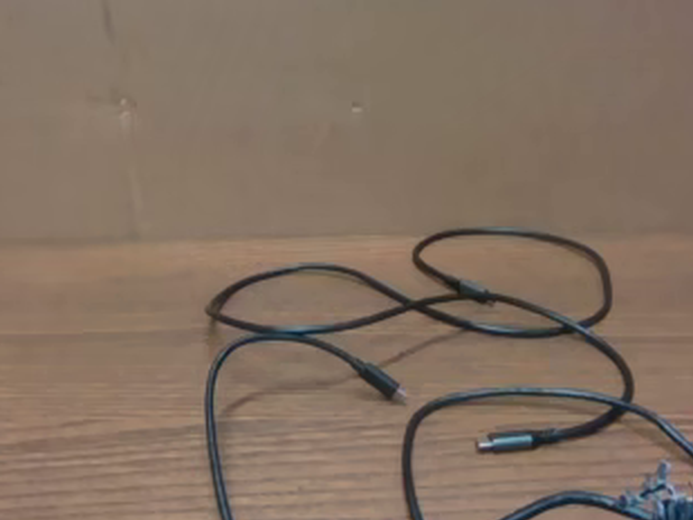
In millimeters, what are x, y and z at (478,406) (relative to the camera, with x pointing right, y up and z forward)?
(74, -83, 419)

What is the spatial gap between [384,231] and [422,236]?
1.29 inches

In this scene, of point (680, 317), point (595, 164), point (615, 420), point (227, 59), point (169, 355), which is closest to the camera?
point (615, 420)

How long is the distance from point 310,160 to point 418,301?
0.532 ft

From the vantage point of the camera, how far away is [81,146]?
0.602 m

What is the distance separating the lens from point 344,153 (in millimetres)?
607

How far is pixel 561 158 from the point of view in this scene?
61.1 centimetres

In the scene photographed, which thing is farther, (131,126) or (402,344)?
(131,126)

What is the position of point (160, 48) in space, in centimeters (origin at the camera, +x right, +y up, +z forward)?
(-14.8, 16.9, 57.1)

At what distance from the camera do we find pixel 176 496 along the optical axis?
35.2 cm

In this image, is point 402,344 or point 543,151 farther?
point 543,151

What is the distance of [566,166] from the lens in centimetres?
61.4

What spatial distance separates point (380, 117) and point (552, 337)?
0.226 m

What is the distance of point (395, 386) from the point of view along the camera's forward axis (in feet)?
1.376

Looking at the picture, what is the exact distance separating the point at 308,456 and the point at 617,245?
13.97 inches

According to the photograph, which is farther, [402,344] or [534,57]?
[534,57]

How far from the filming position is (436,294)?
0.540 meters

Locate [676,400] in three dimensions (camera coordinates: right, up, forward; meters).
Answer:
(0.185, -0.079, 0.423)

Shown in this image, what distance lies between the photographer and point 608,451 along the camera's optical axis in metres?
0.383

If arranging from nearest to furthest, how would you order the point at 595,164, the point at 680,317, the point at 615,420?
the point at 615,420 → the point at 680,317 → the point at 595,164

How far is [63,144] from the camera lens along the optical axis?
601 millimetres

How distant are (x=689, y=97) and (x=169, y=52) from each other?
41.2 centimetres

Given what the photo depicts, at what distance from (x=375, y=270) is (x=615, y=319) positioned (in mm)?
177
